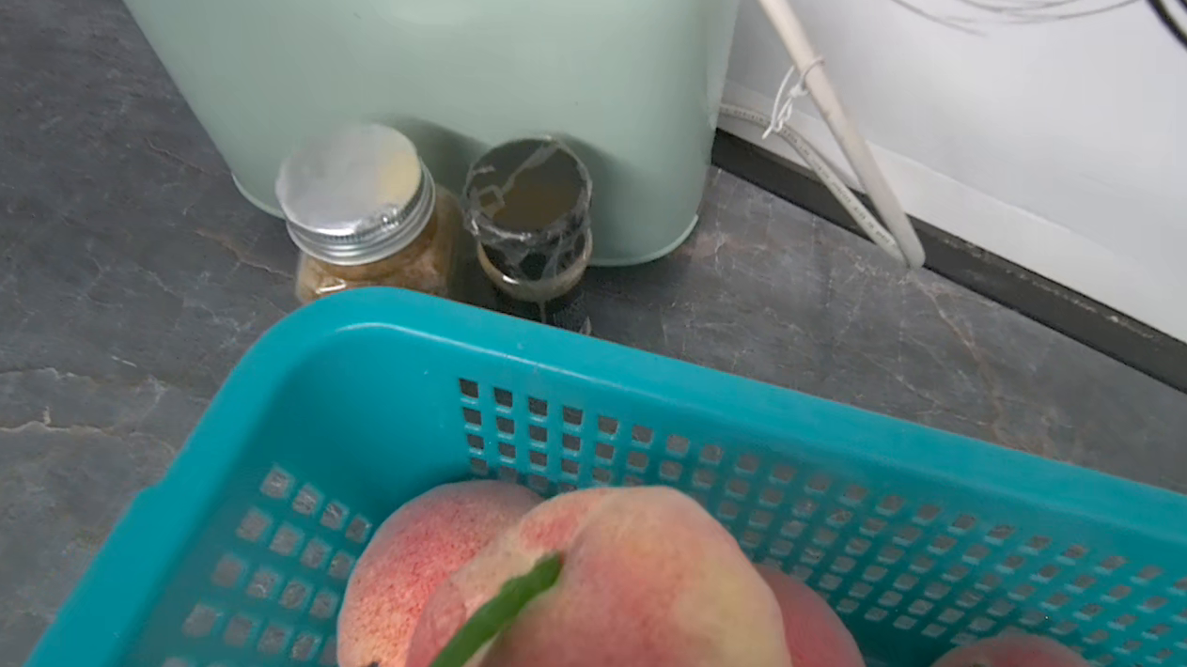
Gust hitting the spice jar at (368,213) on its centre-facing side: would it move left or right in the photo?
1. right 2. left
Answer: 2
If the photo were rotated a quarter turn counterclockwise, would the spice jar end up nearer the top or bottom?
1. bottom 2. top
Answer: 1
